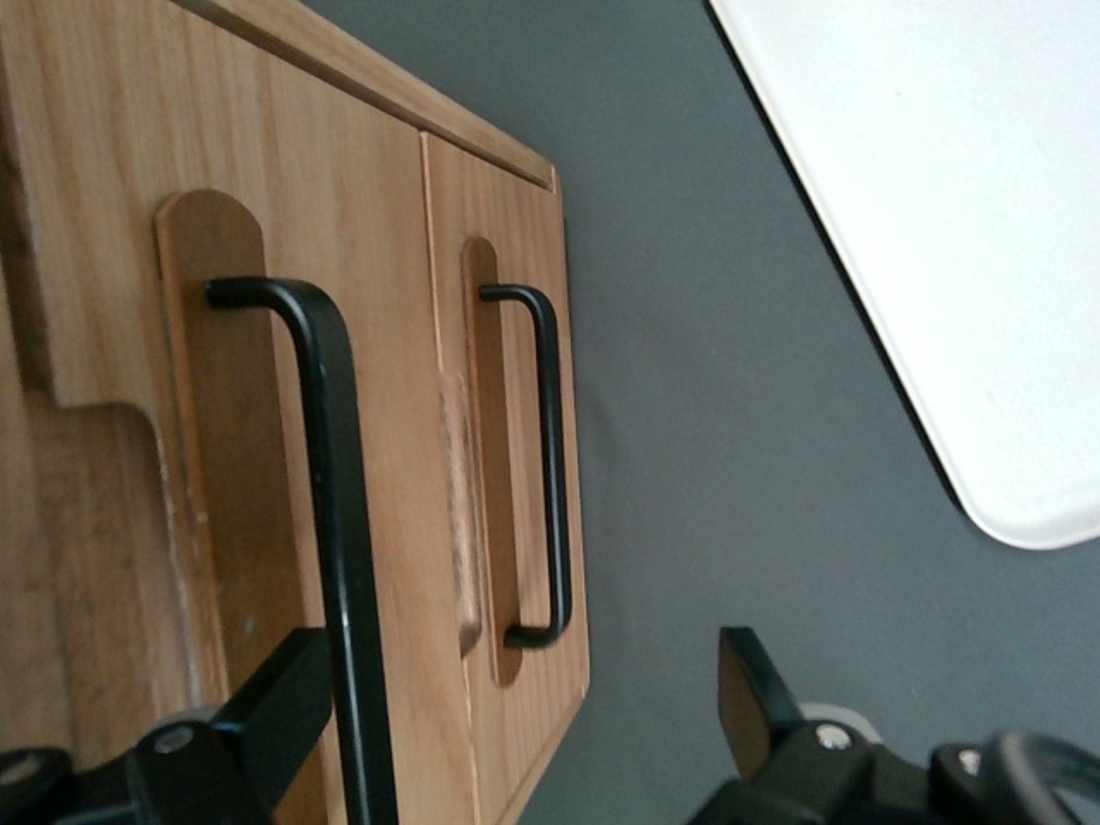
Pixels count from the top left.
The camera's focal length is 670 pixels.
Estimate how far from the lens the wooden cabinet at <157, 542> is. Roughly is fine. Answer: Roughly 144 mm
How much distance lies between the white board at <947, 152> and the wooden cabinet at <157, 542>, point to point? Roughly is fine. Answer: Roughly 391 mm
